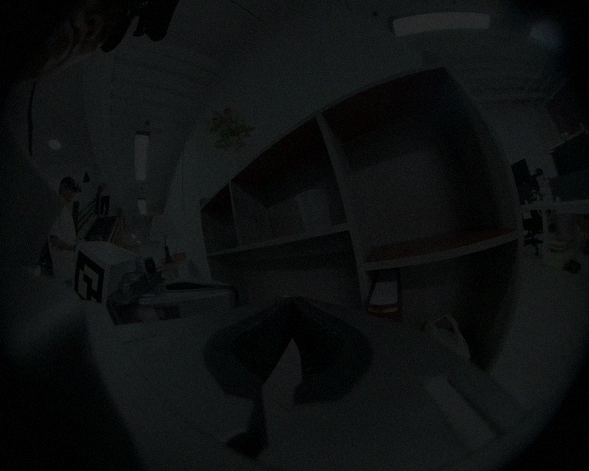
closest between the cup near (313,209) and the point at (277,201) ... cup near (313,209)
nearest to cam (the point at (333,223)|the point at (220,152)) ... point at (333,223)
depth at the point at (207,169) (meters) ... 0.843
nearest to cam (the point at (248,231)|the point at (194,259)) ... point at (248,231)
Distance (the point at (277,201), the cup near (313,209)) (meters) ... 0.220
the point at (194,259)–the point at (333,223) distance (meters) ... 1.342
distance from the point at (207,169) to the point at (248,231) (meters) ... 0.791
